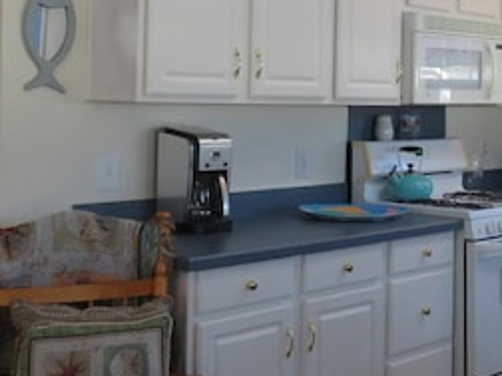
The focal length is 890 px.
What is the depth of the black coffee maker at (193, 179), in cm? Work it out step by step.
Endpoints: (193, 129), (193, 232)
True span ≈ 36.1 cm
Span in pixels = 232 − 129 = 103 px
Depth = focal length × true span / span in pixels = 890 × 36.1 / 103 = 311.9 cm
